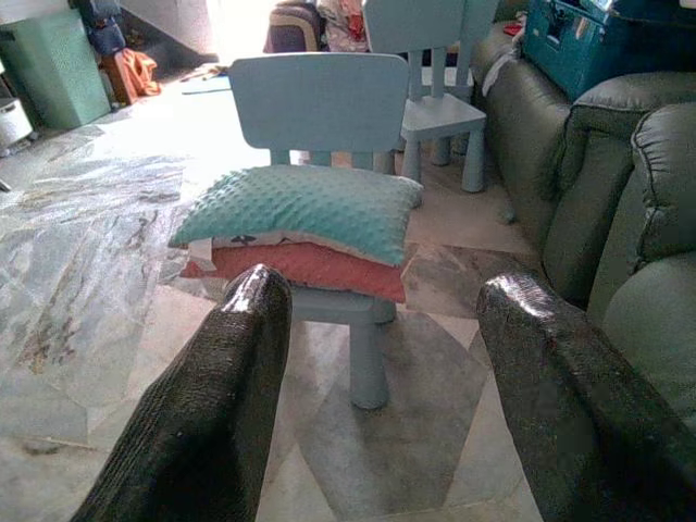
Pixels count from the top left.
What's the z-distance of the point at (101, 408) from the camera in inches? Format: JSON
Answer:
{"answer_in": 40.3}
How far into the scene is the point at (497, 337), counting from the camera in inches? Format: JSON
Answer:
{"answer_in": 3.7}
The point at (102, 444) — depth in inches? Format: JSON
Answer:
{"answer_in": 37.5}
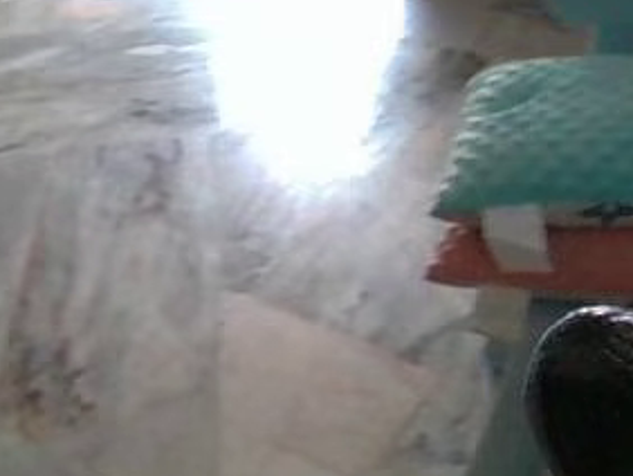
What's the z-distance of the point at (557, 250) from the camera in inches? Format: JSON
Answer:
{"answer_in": 33.1}
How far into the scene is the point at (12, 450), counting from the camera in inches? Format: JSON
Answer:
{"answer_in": 44.2}
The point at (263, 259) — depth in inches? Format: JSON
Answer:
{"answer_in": 56.3}
